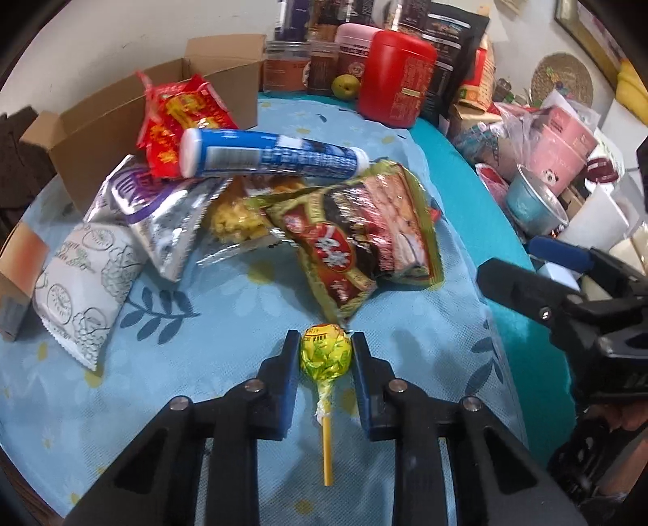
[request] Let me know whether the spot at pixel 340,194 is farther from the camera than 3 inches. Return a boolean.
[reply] True
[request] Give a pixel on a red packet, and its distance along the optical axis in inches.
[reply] 182,121, 4.9 inches
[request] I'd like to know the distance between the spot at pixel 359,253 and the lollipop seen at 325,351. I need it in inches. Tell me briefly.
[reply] Close to 1.9 inches.
